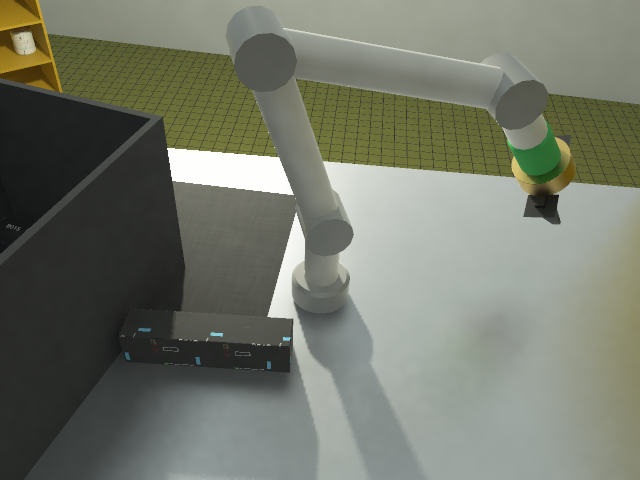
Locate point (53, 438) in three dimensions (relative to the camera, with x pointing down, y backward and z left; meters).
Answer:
(0.194, -0.613, 0.261)

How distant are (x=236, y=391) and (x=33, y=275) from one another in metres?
0.244

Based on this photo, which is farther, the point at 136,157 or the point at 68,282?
the point at 136,157

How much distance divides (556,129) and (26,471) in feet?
8.760

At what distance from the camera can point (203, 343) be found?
0.657 metres

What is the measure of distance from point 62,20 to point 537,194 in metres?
3.205

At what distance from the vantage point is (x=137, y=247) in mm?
672

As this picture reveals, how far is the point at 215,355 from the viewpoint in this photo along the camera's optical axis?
26.37 inches

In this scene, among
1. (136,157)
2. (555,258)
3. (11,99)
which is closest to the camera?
(136,157)

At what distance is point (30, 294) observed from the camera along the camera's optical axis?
0.525m

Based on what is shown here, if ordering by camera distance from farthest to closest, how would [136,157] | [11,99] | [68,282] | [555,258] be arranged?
1. [555,258]
2. [11,99]
3. [136,157]
4. [68,282]

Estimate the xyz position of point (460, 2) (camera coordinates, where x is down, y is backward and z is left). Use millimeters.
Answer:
(-1074, -2835, -635)

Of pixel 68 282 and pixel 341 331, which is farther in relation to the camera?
pixel 341 331

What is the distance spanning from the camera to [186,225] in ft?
2.822

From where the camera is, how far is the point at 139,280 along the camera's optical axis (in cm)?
69.4

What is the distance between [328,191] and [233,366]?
0.709 feet

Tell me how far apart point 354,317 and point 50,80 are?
2039mm

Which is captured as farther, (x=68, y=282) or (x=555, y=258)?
(x=555, y=258)

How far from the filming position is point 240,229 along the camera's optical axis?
33.78 inches

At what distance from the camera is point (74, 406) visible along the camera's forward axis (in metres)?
0.634

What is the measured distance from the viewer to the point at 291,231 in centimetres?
85.9

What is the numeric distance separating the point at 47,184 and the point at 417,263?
0.477 meters

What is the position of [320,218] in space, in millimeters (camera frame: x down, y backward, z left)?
(-23, -660, -1)
